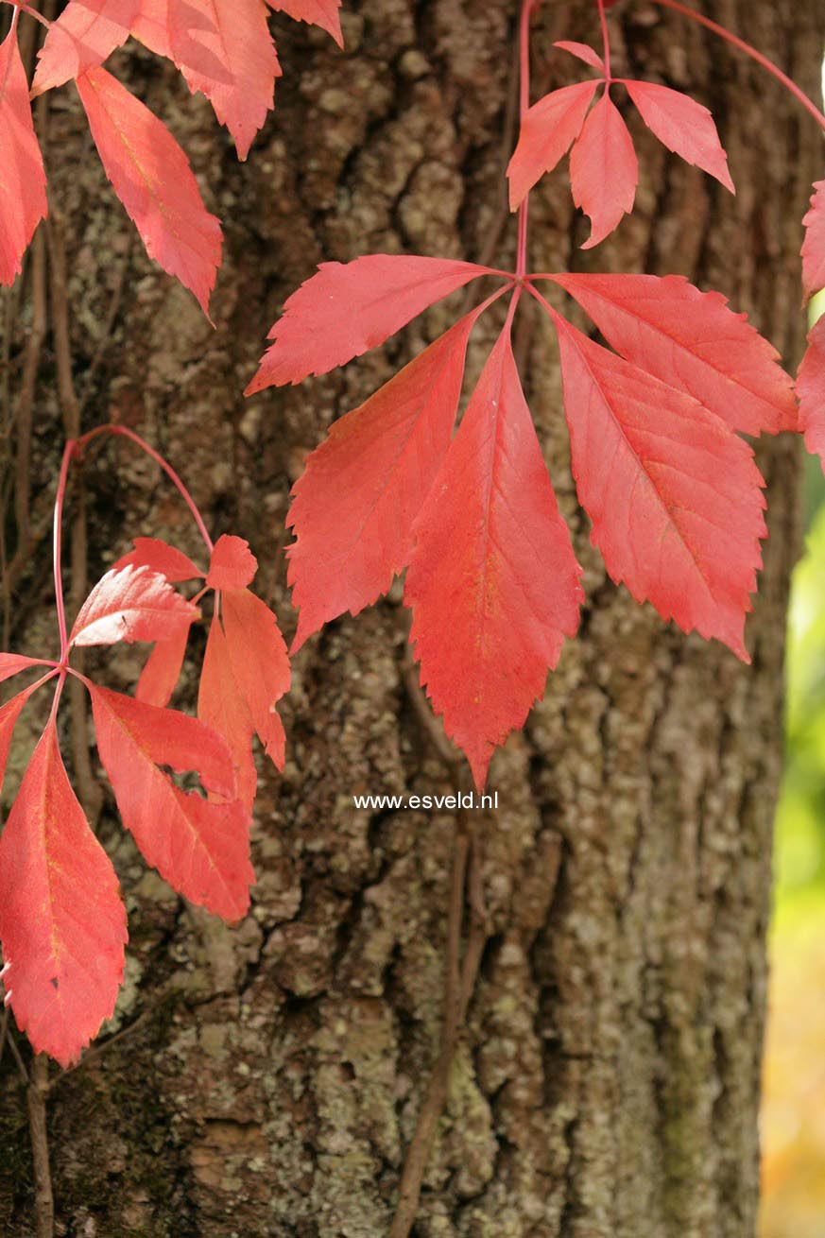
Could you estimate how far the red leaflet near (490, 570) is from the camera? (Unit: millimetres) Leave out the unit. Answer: 355
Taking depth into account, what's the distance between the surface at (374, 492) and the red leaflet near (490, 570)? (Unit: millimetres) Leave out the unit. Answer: 34
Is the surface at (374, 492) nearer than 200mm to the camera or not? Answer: no
